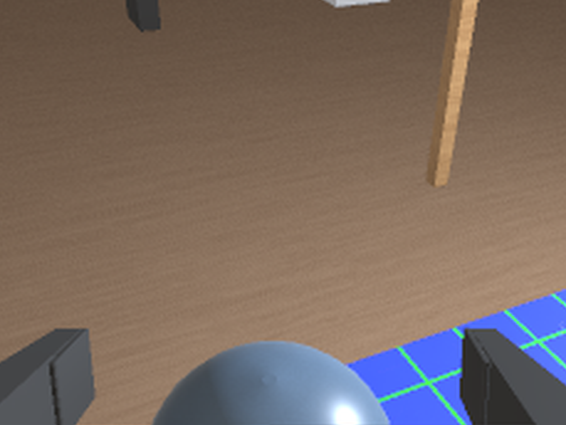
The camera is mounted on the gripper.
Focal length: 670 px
**What is the distance between the camera and the spot at pixel (38, 21)? A rough figure will do.**
268 centimeters or so.

**Find the distance between the spot at pixel (562, 35) and the camera. A rough figure will do.**
That's 266 centimeters.

**Estimate the distance between the camera and the spot at pixel (409, 416). A rough figure will do.**
24 centimeters, roughly.

**What's the spatial distance between the spot at pixel (453, 421) and the spot at pixel (562, 35)? A rough figure will do.**
I'd say 276 centimeters.

**distance camera the spot at pixel (381, 334)
A rough figure will do.**
Estimated at 118 centimeters.

**Say which is nearer to the lens: the spot at pixel (436, 156) or the spot at pixel (453, 421).**
The spot at pixel (453, 421) is closer to the camera.

**What's the depth to the spot at pixel (413, 95)? A rough figure will do.**
It's roughly 212 centimeters from the lens.

